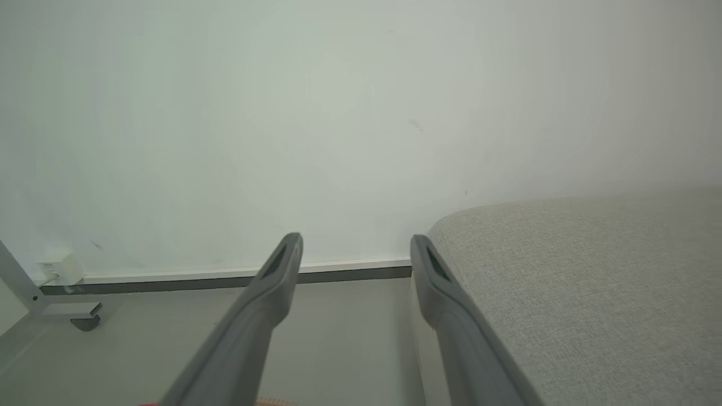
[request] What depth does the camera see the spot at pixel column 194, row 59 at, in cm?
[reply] approx. 53.2 centimetres
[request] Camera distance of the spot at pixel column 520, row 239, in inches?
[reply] approx. 13.2 inches
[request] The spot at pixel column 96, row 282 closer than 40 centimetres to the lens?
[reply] nope
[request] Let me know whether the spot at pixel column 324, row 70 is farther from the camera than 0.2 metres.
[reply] yep
